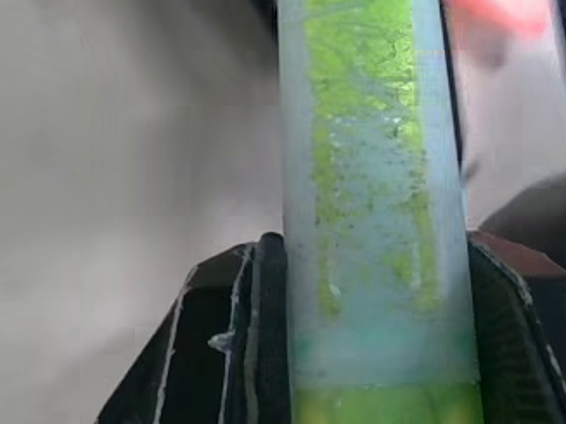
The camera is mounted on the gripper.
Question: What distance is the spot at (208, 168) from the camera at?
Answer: Its depth is about 0.194 m.

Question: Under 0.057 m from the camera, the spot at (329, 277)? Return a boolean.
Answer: false

